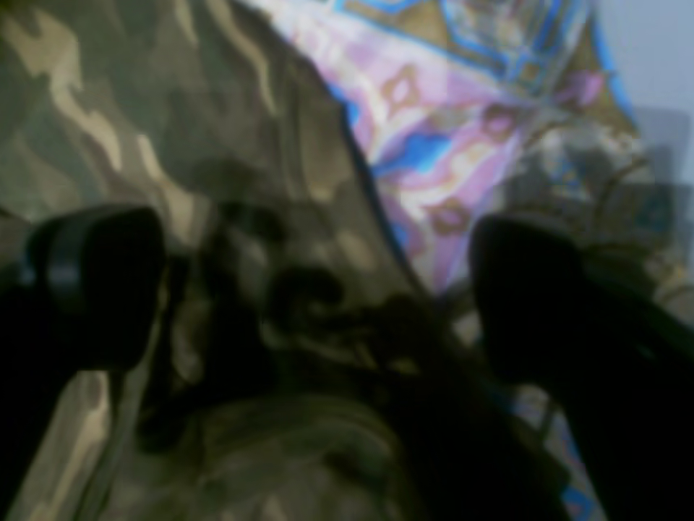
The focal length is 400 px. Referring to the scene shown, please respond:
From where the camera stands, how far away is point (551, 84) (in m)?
0.14

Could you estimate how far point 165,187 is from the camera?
0.359 ft

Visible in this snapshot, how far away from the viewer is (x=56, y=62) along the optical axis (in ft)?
0.36

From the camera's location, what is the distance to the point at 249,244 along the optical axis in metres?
0.11

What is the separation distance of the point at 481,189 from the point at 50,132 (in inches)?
5.43

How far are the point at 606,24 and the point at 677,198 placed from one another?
0.195ft

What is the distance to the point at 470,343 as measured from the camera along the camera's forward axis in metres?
0.11

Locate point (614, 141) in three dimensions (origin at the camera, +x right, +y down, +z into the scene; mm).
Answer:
(85, -38, 135)

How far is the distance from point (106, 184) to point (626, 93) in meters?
0.16

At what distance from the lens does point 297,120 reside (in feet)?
0.36

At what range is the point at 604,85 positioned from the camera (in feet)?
0.44

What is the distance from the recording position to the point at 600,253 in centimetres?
13.7

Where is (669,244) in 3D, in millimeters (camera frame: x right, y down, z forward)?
(102, -5, 136)

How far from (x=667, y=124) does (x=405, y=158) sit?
0.266ft

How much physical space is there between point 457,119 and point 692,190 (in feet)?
0.25

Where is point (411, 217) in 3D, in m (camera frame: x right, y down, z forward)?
(0.019, -0.013, 0.121)

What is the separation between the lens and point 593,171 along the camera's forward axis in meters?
0.14

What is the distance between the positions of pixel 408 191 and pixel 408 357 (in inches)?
2.09
